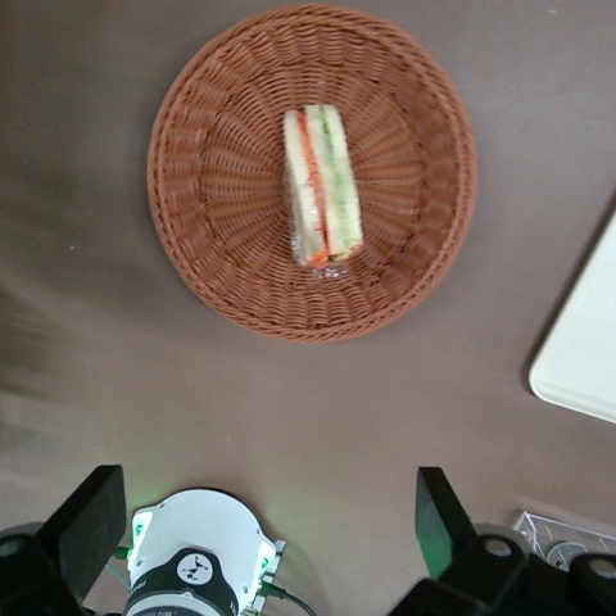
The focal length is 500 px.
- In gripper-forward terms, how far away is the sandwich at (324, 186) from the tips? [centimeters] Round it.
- Still 27 centimeters.
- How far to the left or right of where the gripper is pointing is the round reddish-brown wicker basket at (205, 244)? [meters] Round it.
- 0.09 meters left, approximately.
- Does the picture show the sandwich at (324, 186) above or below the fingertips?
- In the picture, the sandwich at (324, 186) is above the fingertips.
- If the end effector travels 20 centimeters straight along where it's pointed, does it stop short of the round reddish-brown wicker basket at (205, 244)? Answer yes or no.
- yes
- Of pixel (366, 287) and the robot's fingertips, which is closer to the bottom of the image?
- The robot's fingertips are closer to the bottom edge than pixel (366, 287).
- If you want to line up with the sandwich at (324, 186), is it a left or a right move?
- Should be right.
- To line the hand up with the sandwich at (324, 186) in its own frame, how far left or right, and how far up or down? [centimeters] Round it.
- It's 2 centimeters right and 12 centimeters up.
